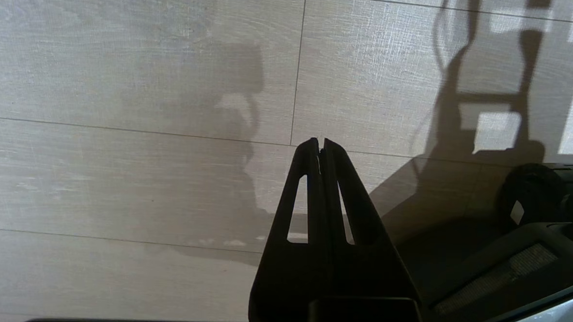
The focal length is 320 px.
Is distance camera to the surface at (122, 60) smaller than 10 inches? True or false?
false

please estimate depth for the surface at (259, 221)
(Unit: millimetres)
roughly 500 millimetres

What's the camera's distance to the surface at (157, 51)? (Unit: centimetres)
roughly 40.3 centimetres

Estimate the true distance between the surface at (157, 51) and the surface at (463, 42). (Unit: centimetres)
roughly 38.5 centimetres

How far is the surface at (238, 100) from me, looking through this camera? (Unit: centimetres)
roughly 42.5 centimetres

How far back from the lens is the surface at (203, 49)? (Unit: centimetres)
roughly 39.9 centimetres

